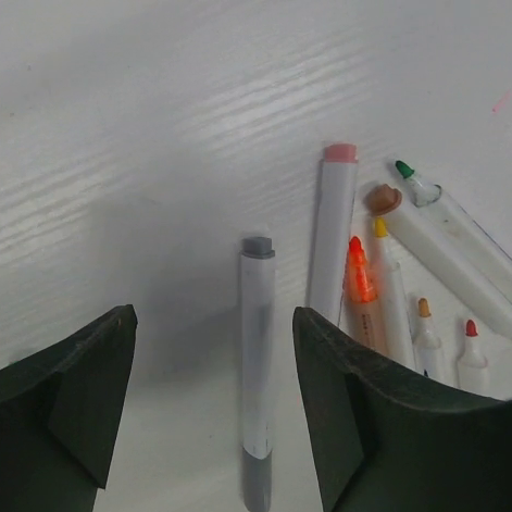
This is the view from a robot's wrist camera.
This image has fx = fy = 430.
L/R of the orange pen seen at (369, 326) w.r.t. gripper: right
forward reach from the fingertips to the orange pen seen at (369, 326) (centimeters): 0.8
forward end effector travel left to the pink cap seen at (341, 152) (centimeters): 4.8
the white pen seen at (257, 263) forward distance from tips along the approach axis (centimeters): 2.4
